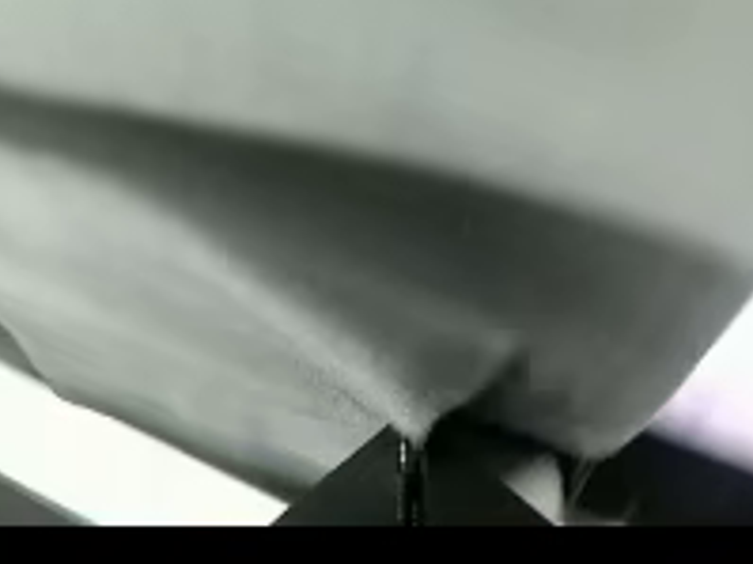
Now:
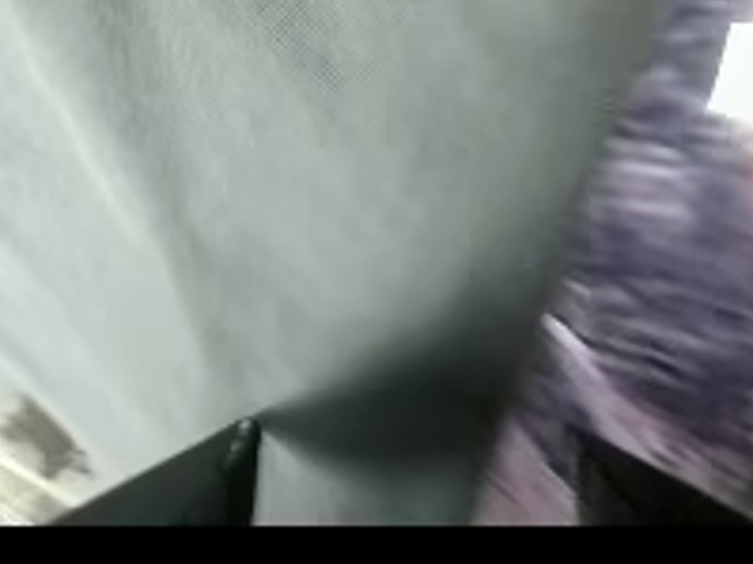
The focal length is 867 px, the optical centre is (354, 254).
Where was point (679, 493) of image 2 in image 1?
on the gripper
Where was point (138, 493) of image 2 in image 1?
on the gripper
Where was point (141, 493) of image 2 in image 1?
on the gripper
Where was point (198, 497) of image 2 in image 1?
on the gripper
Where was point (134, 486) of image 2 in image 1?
on the gripper
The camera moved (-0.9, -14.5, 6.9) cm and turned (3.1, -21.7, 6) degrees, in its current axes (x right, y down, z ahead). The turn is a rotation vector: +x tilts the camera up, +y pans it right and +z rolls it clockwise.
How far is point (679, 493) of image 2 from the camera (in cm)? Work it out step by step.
Match in image 1: it moves with the camera, so can't triangulate
Estimated depth ≈ 14.6 cm
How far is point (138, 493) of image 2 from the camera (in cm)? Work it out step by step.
Match in image 1: it moves with the camera, so can't triangulate
Estimated depth ≈ 14.5 cm
